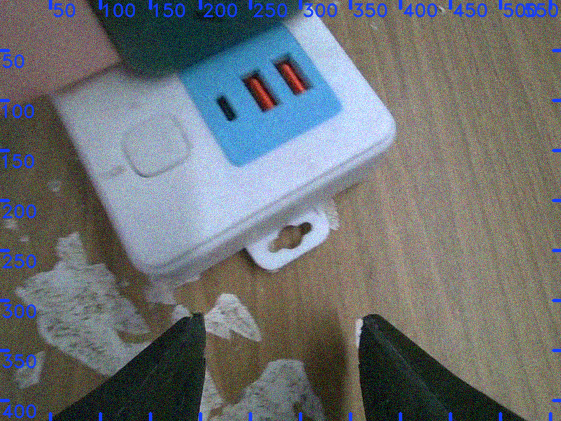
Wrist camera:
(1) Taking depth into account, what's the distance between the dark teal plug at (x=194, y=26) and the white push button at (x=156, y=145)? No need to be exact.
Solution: Around 29 millimeters, point to point.
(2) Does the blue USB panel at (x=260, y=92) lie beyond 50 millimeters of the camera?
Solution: Yes
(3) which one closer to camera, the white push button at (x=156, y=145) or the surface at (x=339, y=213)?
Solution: The white push button at (x=156, y=145), it seems.
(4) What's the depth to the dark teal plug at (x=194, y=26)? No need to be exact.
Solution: About 79 millimeters from the camera.
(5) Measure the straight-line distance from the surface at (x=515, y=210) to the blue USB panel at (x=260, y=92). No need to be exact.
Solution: roughly 96 millimeters
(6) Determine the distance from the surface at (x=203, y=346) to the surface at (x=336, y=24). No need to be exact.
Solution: Straight line: 125 millimeters.
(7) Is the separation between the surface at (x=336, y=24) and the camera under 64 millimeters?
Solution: No
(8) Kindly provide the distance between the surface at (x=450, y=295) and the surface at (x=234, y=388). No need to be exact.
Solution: Just about 75 millimeters.
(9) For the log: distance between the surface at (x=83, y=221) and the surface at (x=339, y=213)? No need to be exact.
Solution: About 86 millimeters.
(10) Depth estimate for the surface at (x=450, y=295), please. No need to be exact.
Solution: 111 millimeters.
